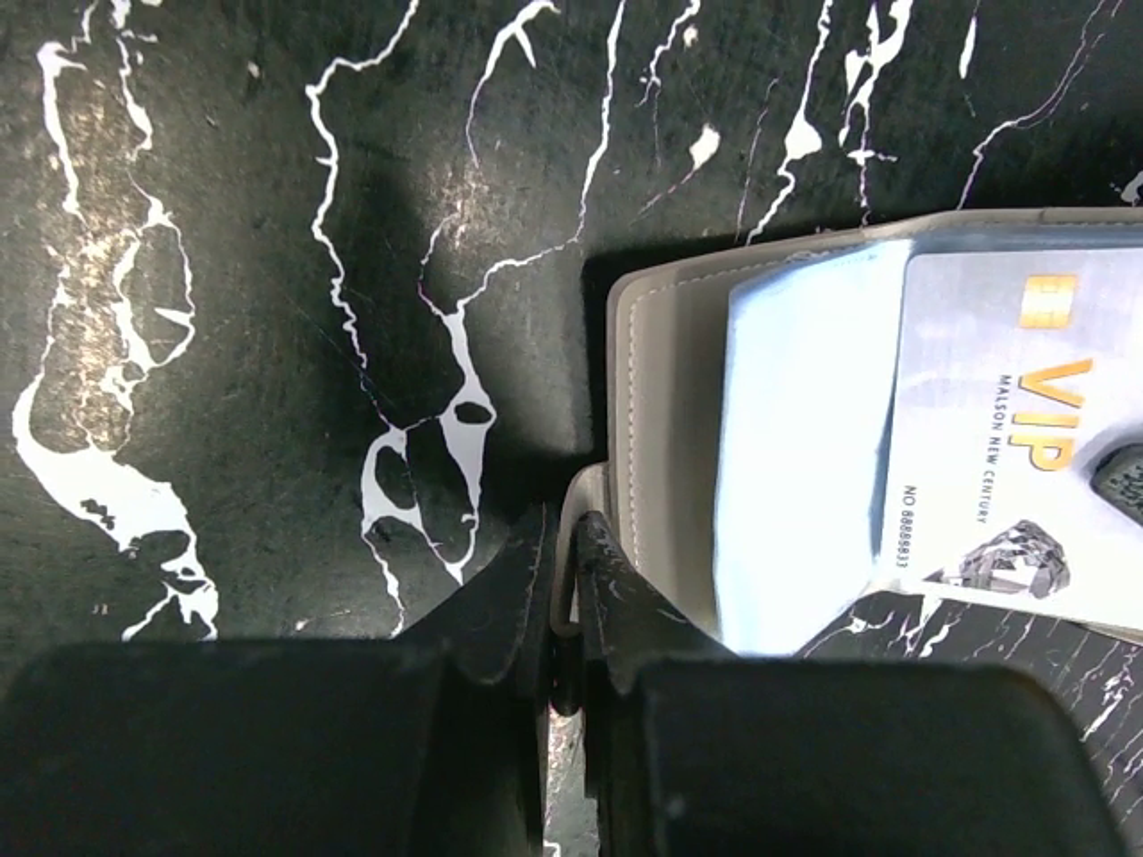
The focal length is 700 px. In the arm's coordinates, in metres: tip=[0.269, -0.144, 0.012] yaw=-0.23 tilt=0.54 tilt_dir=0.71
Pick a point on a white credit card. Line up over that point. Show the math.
White credit card: at (1018, 393)
Where the gripper would land: (565, 525)
Gap right in the picture ≈ 0.093 m
Gap up in the picture ≈ 0.028 m
Picture right, in the arm's axes = (cos(yaw), sin(yaw)) = (cos(-0.23), sin(-0.23)) = (0.974, -0.228)
Picture up, in the arm's axes = (-sin(yaw), cos(yaw)) = (0.228, 0.974)
Move = gap right × picture right + gap up × picture up = 0.093 × (0.974, -0.228) + 0.028 × (0.228, 0.974) = (0.097, 0.006) m
Target = tip + move = (0.269, -0.144) + (0.097, 0.006) = (0.366, -0.138) m
Distance to move = √(0.097² + 0.006²) = 0.097 m
Lined up before the move (within 0.02 m)? 0.097 ≥ 0.02, so no
